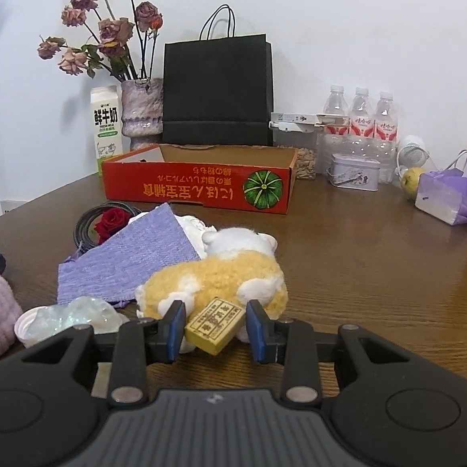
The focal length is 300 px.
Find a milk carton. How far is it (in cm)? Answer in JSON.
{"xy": [105, 101], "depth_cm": 64.6}
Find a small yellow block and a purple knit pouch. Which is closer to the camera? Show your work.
Small yellow block: at (214, 326), depth ≈ 13.5 cm
Purple knit pouch: at (109, 272), depth ≈ 28.0 cm
Compare the depths: 13.5 < 28.0
Closer: small yellow block
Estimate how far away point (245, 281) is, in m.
0.182
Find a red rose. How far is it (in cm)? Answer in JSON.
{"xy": [116, 218], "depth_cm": 33.5}
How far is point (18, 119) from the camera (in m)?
0.933
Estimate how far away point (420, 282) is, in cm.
25.9
